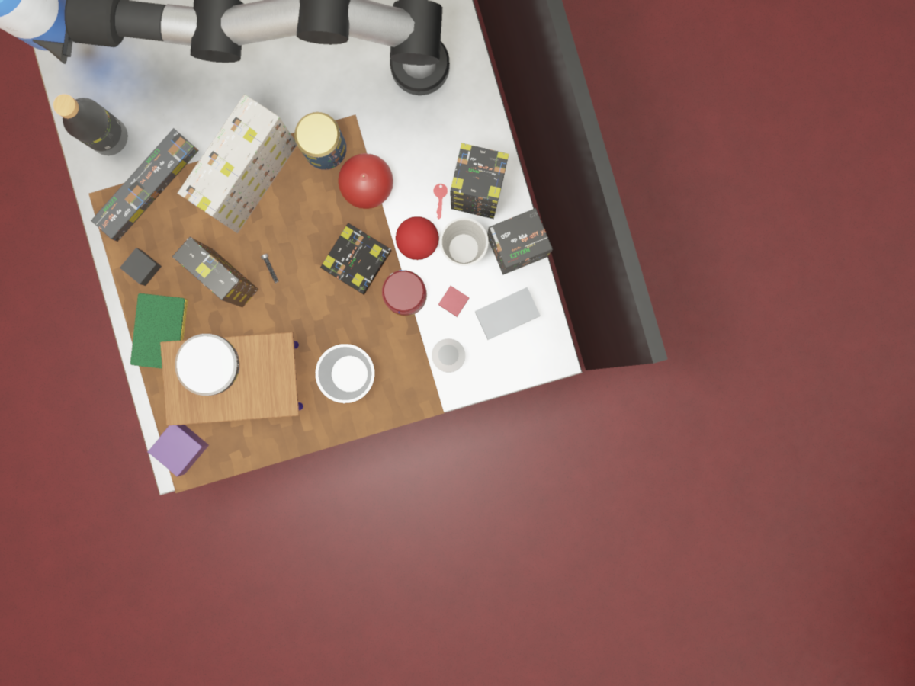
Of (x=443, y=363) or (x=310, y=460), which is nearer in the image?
(x=443, y=363)

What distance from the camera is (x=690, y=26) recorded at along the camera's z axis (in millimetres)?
2758

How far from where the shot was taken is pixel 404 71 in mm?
2022

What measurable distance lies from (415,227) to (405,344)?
0.601 ft

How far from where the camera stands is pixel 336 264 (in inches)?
79.38

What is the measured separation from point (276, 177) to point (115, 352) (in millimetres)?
851

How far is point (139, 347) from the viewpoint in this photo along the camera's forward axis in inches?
79.44

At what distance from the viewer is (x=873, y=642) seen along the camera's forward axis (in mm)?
2719

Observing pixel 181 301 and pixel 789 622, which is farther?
pixel 789 622

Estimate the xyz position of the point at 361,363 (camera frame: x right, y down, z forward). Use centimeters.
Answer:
(-14.7, 3.2, 203.8)

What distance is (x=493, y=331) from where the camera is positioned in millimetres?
2007

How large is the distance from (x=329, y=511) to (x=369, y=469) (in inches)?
4.62

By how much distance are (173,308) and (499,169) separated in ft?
1.791

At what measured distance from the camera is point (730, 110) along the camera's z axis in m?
2.752

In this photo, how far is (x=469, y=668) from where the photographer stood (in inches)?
107.02

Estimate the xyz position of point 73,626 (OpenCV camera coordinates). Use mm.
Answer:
(-780, 575, 2721)
